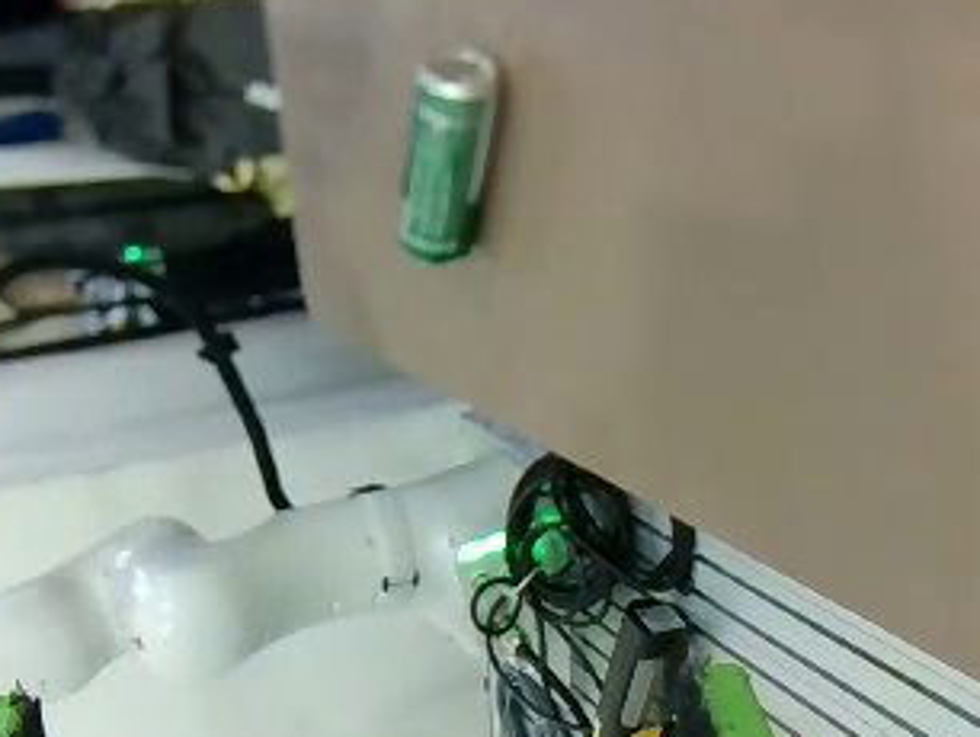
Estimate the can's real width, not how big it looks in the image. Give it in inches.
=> Approximately 1.9 inches.
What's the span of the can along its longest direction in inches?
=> Approximately 5.3 inches.
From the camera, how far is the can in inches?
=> Approximately 26.2 inches.
